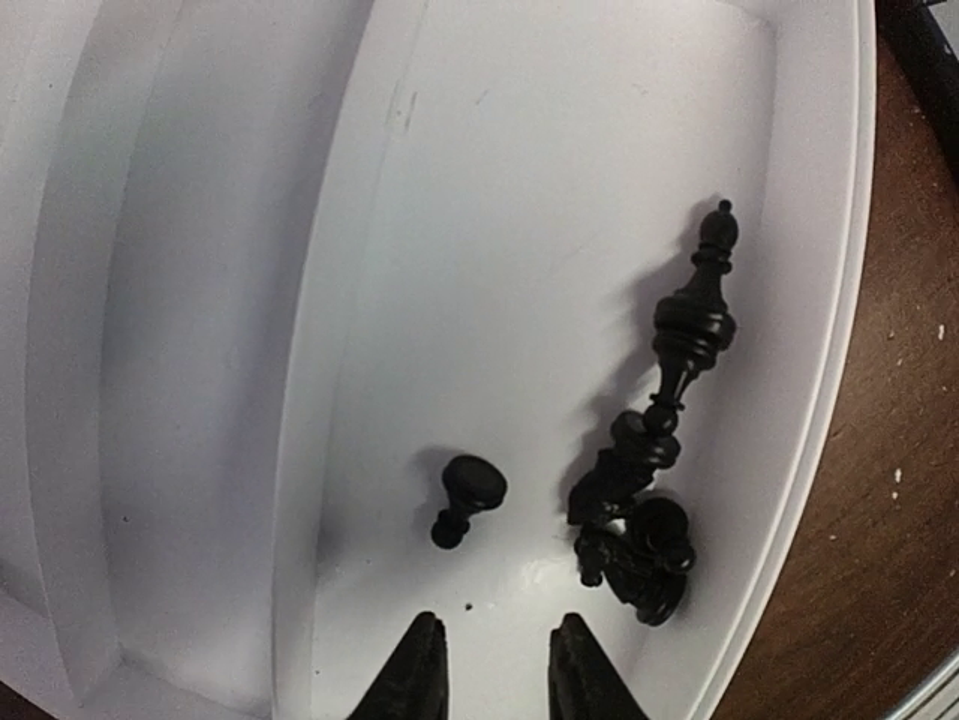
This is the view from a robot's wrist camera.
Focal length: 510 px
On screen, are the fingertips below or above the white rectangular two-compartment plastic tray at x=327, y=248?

Below

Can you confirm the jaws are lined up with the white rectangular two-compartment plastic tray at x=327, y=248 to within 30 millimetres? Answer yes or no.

No

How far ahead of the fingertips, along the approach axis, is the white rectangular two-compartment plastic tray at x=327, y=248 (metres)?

0.056 metres

